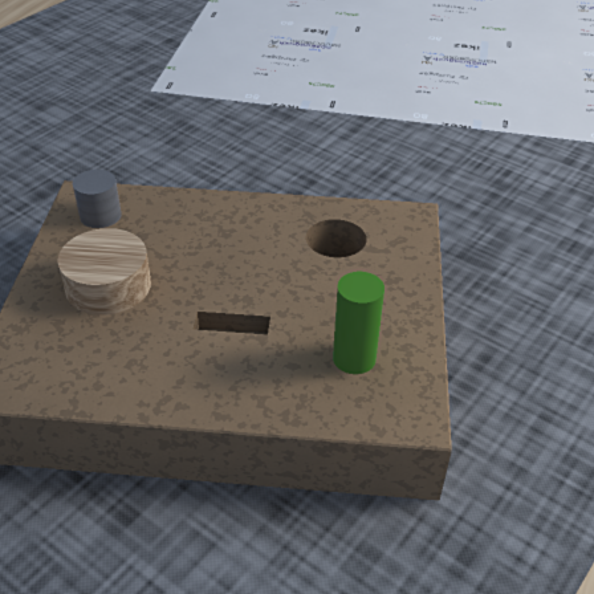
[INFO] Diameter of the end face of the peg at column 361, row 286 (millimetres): 12 mm
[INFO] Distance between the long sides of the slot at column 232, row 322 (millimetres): 8 mm
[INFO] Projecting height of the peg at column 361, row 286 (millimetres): 27 mm
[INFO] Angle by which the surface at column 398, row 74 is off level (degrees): 0 deg
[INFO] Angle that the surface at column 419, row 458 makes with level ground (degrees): 90 deg
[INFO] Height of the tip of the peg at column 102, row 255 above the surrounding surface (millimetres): 12 mm
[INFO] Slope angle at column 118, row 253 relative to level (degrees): 0 deg
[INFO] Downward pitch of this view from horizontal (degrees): 43 deg
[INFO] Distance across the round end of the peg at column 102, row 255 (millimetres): 26 mm
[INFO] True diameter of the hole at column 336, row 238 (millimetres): 20 mm
